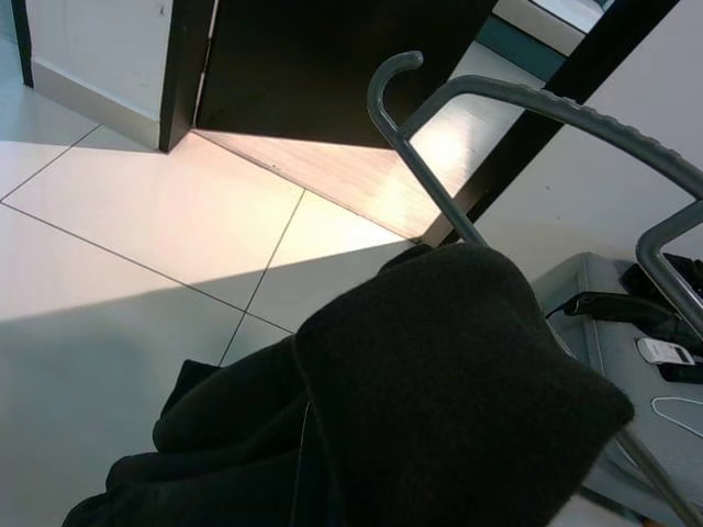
the spot at pixel column 145, row 242 ↔ the spot at pixel column 258, row 144 distance (inches)	19.2
the spot at pixel column 325, row 216 ↔ the spot at pixel column 173, row 249 distance (inches)	17.4
the spot at pixel column 685, row 365 ↔ the spot at pixel column 238, row 290 distance (inches)	38.6
viewer distance to the spot at pixel column 325, row 216 (inches)	51.9
the spot at pixel column 258, row 144 depth (from camera) (inches)	53.7
viewer distance to the spot at pixel column 685, row 365 (inches)	36.7
the spot at pixel column 173, row 249 z distance from camera (inches)	41.7
